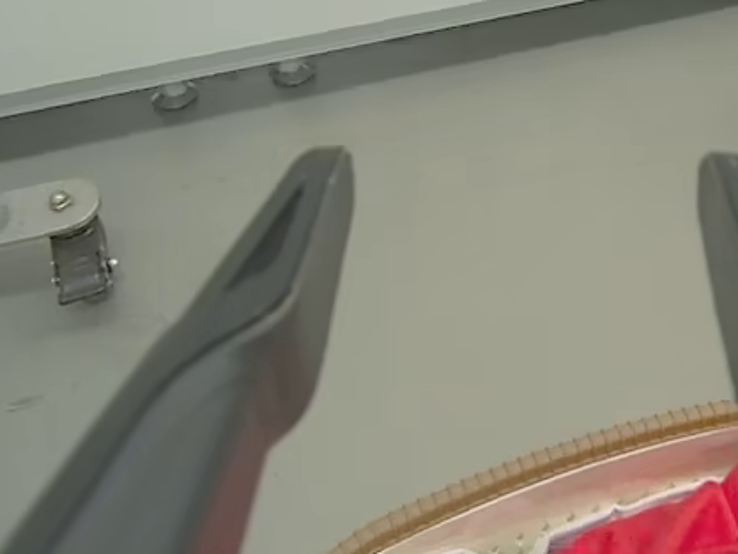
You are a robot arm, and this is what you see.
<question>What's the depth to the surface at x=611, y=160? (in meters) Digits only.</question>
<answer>0.678</answer>
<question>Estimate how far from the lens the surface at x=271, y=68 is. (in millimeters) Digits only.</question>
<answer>764</answer>
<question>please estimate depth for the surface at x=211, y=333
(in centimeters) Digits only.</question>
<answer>8.4</answer>
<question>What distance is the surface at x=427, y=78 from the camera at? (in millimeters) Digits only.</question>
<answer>759</answer>
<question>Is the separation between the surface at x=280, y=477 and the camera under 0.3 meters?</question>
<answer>no</answer>
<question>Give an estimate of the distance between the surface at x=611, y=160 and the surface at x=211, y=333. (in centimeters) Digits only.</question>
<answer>63.8</answer>
